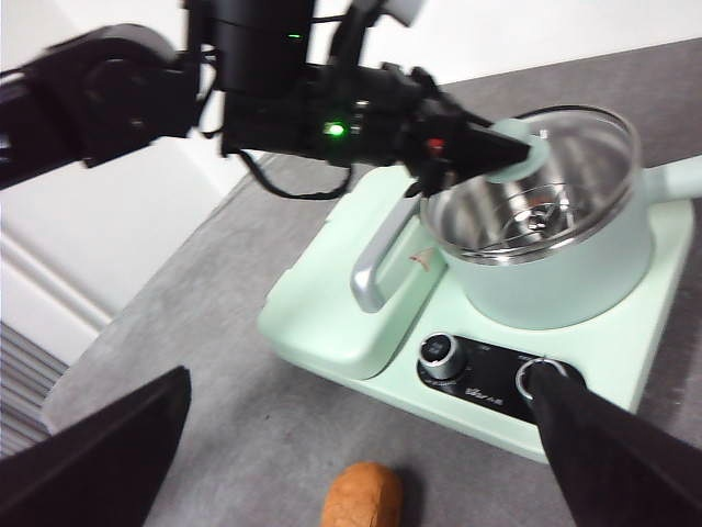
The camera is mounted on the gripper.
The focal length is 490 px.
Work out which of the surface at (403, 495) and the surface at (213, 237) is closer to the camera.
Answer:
The surface at (403, 495)
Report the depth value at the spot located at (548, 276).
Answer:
34.1 centimeters
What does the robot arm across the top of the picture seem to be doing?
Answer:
It seems to be handling a pale green knob or lid at a cooking pot.
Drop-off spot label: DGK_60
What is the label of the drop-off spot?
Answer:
The drop-off spot is labelled DGK_60.
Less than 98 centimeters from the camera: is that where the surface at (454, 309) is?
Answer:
Yep
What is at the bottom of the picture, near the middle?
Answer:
It is a rounded orange-brown object that looks like a piece of bread or a potato.
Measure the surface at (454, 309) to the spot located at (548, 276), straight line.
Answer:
11.8 centimeters
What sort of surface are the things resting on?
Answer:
A grey tabletop
